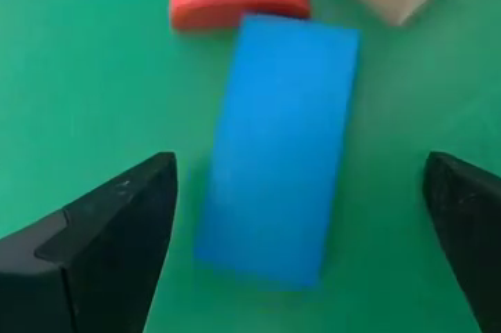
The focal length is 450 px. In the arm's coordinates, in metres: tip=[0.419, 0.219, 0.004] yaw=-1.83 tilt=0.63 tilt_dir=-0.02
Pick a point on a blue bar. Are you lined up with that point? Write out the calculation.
Blue bar: pixel (279, 148)
Where the gripper would land if it went straight down: (302, 180)
Gap right in the picture ≈ -0.002 m
Gap up in the picture ≈ 0.005 m
Picture right, in the arm's axes = (cos(yaw), sin(yaw)) = (cos(-1.83), sin(-1.83)) = (-0.256, -0.967)
Picture up, in the arm's axes = (-sin(yaw), cos(yaw)) = (0.967, -0.256)
Move = gap right × picture right + gap up × picture up = -0.002 × (-0.256, -0.967) + 0.005 × (0.967, -0.256) = (0.005, 0.001) m
New position = tip + move = (0.419, 0.219) + (0.005, 0.001) = (0.424, 0.220) m
Distance to move = √(0.005² + 0.001²) = 0.005 m
Lined up (within 0.02 m)? 0.005 < 0.02, so yes
